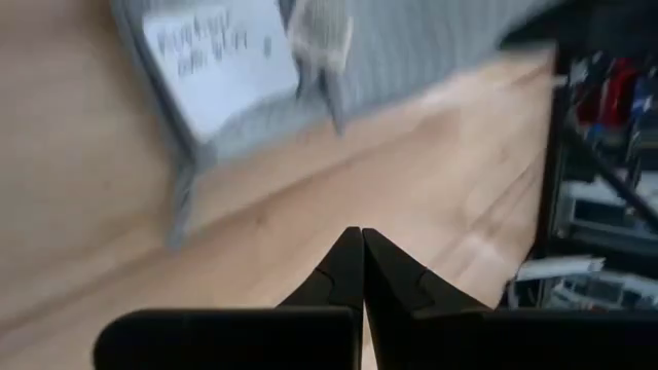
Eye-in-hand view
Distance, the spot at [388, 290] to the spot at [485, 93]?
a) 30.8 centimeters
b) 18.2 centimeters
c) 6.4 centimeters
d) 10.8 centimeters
a
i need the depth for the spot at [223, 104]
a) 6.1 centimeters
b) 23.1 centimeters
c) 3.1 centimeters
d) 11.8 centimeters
d
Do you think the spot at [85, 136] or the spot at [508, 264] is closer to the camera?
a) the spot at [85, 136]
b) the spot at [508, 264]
a
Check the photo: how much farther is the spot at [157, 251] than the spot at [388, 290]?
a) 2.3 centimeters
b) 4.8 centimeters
b
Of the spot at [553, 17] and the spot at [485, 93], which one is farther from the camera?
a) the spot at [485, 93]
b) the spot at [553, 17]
a
